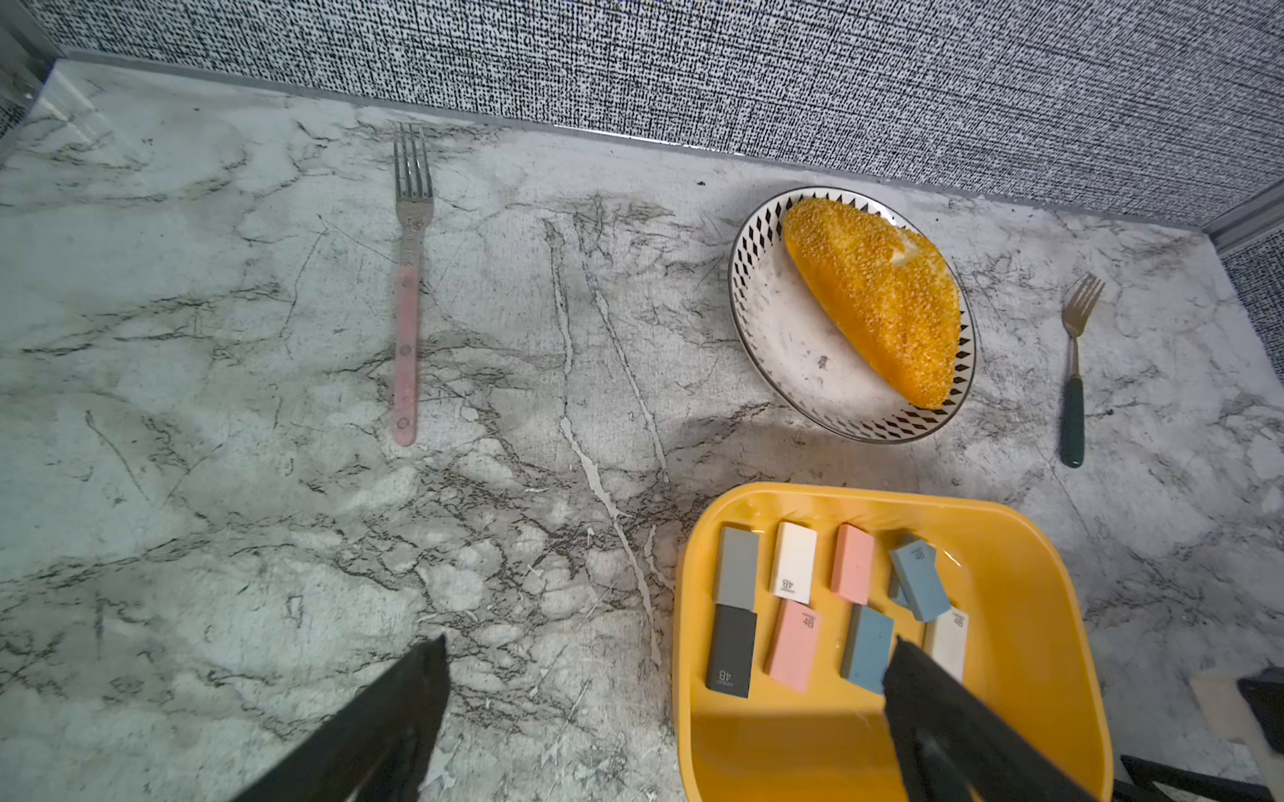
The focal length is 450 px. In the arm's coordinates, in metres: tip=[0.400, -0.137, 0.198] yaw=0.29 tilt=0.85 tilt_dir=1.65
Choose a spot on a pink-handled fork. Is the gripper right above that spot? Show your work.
Pink-handled fork: at (406, 333)
Where the gripper would land: (585, 616)
Gap right in the image ≈ -0.124 m
Gap up in the image ≈ 0.161 m
Image right, in the arm's axes = (cos(yaw), sin(yaw)) = (cos(0.29), sin(0.29)) = (0.958, 0.286)
Image up, in the arm's axes = (-sin(yaw), cos(yaw)) = (-0.286, 0.958)
Move = gap right × image right + gap up × image up = -0.124 × (0.958, 0.286) + 0.161 × (-0.286, 0.958) = (-0.165, 0.119) m
Target = tip + move = (0.400, -0.137) + (-0.165, 0.119) = (0.235, -0.018) m
Distance to move = √((-0.165)² + 0.119²) = 0.203 m
Lined up (within 0.02 m)? 0.203 ≥ 0.02, so no
